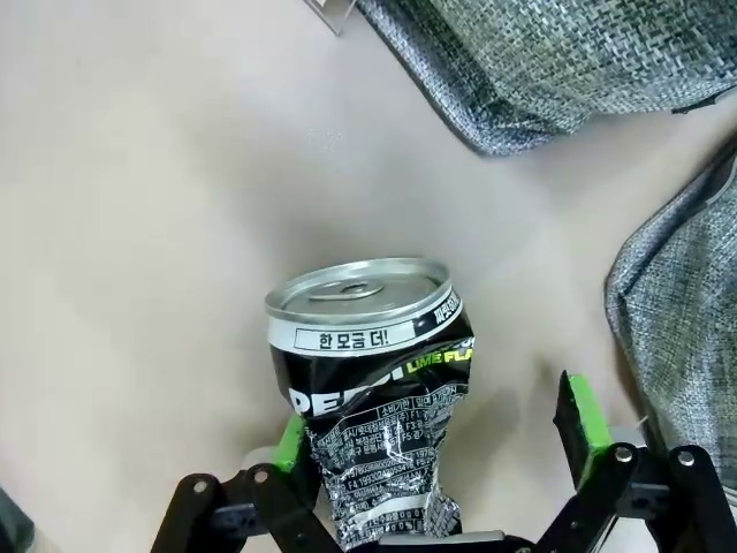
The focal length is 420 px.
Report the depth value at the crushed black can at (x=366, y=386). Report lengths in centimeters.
~10.4 cm
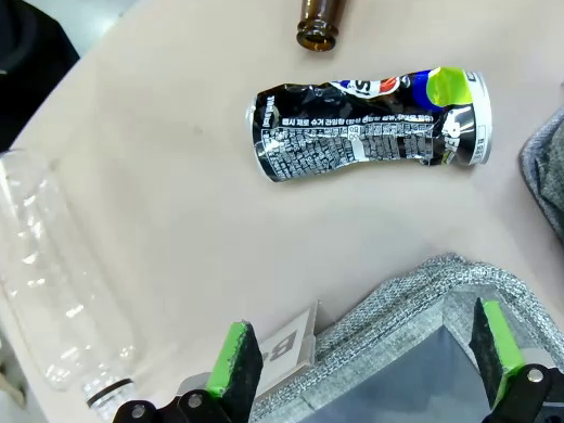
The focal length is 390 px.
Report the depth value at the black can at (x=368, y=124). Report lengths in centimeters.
~20.0 cm
